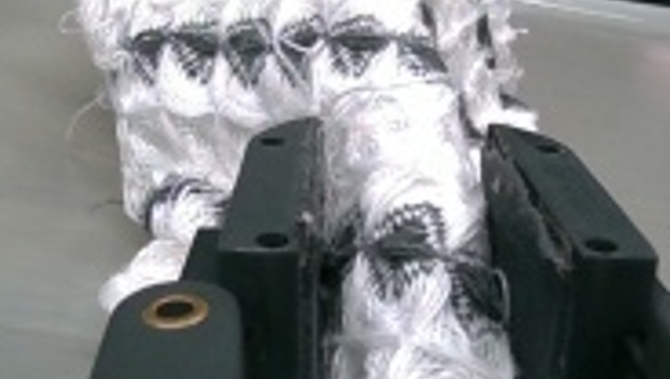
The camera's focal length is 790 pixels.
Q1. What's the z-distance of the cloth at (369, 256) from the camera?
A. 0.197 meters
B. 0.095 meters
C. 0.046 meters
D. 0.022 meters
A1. B

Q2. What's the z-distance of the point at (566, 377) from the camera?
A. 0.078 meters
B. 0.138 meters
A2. A

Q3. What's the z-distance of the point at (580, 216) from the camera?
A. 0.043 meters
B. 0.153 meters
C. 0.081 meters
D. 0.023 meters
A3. C

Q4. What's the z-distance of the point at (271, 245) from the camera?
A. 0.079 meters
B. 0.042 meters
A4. A

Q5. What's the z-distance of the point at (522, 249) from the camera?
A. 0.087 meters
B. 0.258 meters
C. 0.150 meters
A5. A

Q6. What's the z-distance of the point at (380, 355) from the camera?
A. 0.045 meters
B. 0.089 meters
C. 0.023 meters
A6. B

